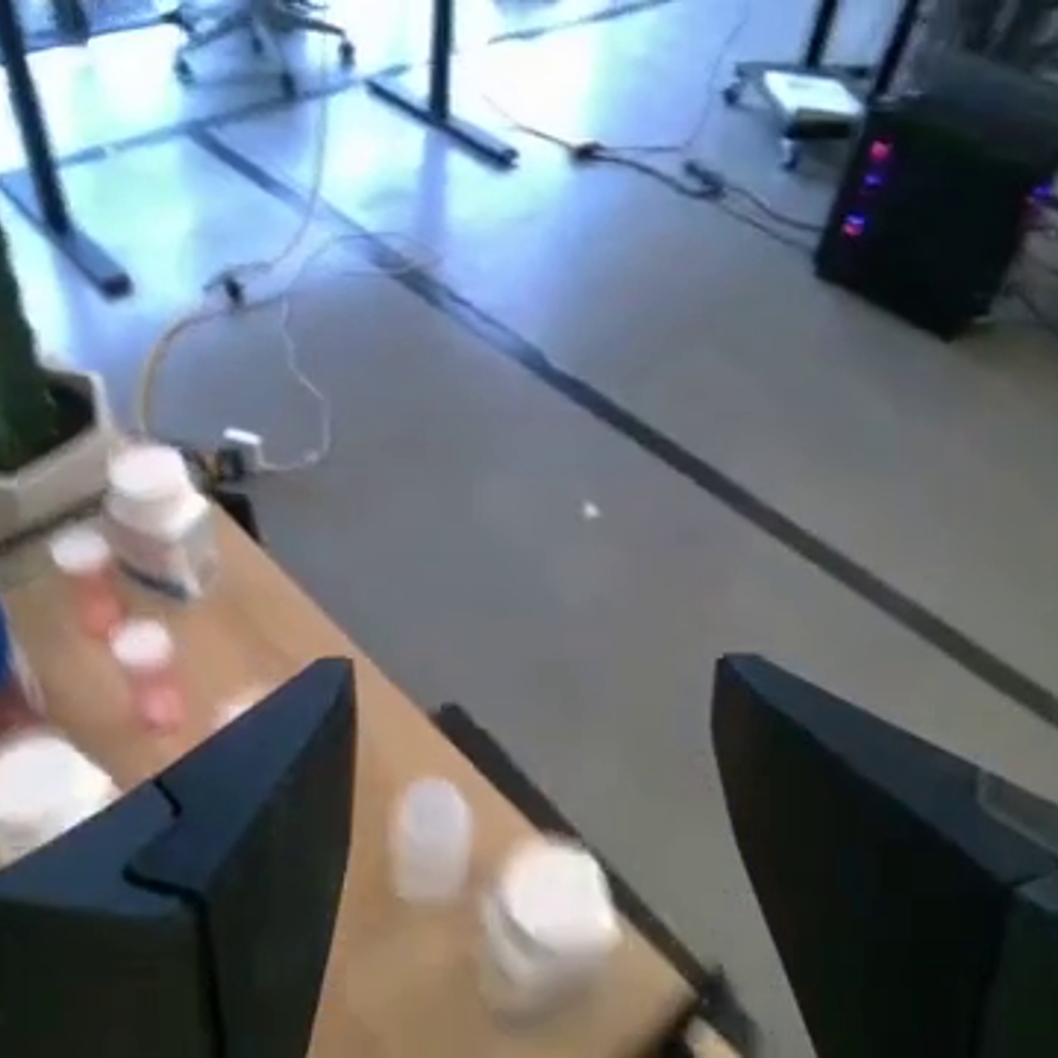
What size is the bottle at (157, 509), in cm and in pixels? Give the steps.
True size ≈ 8.1 cm
Endpoints: (149, 446), (168, 592)
Size in pixels = √((168 - 149)² + (592 - 446)²) = 147 px
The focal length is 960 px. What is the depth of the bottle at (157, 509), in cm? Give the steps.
Depth = focal length × true size / size in pixels = 960 × 8.1 / 147 = 52.9 cm
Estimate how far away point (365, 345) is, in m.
2.41
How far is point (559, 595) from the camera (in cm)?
188.6
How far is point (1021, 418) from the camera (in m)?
2.38
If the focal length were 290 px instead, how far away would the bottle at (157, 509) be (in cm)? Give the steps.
Depth = focal length × true size / size in pixels = 290 × 8.1 / 147 = 16.0 cm
